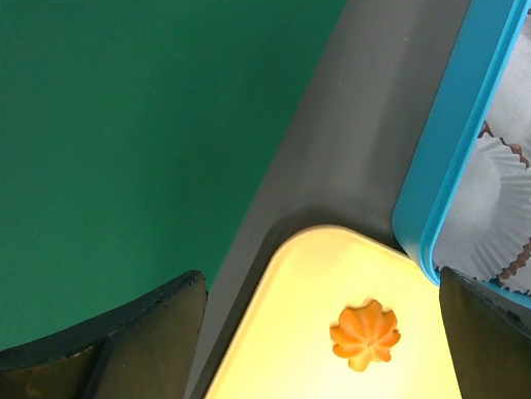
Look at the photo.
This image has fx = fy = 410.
finger-to-yellow plastic tray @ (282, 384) gap: 138 mm.
the blue box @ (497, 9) left-right offset from the fingertips: Right 75 mm.
the blue box forward separation from the fingertips along the tool axis: 100 mm.
